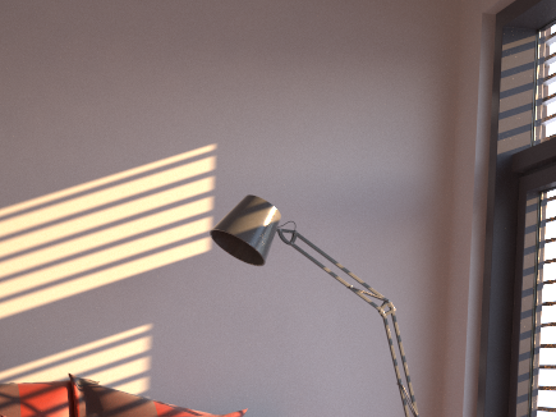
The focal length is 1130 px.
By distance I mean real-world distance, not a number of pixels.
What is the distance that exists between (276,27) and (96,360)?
4.39 ft

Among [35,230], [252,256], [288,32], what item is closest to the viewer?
[252,256]

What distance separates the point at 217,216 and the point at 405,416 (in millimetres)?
960

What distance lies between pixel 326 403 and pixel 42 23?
1.65 m

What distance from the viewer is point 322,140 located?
414cm

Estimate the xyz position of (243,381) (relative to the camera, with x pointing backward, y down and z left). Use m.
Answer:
(-3.95, 0.61, 0.12)

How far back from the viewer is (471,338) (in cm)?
397

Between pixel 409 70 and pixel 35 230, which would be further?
pixel 409 70

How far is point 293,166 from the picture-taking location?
4099 mm

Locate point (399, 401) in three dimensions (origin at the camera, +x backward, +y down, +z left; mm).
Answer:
(-4079, 691, -438)

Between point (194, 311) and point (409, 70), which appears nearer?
point (194, 311)

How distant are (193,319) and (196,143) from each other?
613 mm

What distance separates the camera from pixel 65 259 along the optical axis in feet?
12.7

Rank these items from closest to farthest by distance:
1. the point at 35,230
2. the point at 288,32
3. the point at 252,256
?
1. the point at 252,256
2. the point at 35,230
3. the point at 288,32

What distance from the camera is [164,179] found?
13.1 feet

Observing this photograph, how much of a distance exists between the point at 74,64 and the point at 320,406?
147 centimetres

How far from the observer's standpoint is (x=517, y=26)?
4.07 m

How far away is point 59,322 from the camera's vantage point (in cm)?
382

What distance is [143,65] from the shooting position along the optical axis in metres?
4.02

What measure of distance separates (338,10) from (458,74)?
1.63 ft

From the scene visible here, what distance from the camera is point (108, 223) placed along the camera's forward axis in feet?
12.8

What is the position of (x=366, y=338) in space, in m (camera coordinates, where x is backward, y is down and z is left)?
(-4.08, 0.46, -0.32)

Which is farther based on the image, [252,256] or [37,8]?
[37,8]
